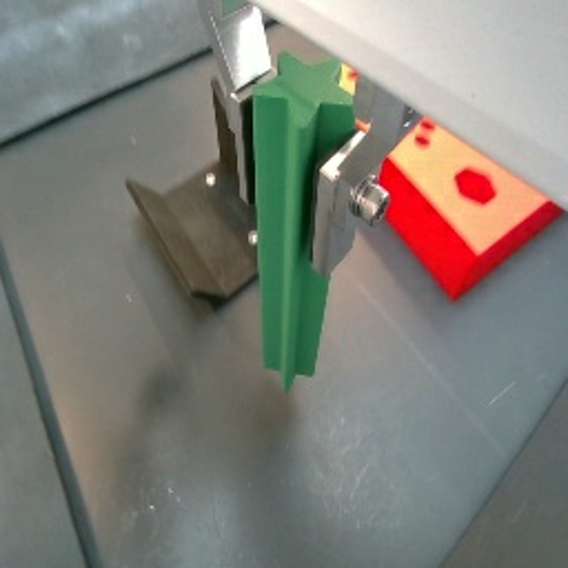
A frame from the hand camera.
* **distance camera to point (475, 118):** 63 millimeters
* **depth at point (298, 376):** 270 millimeters
* **camera range to point (307, 535):** 221 millimeters
* **point (134, 227) distance from viewpoint:** 339 millimeters
* **point (134, 227) to point (475, 118) straight line:** 328 millimeters
* **point (25, 362) camera range:** 261 millimeters
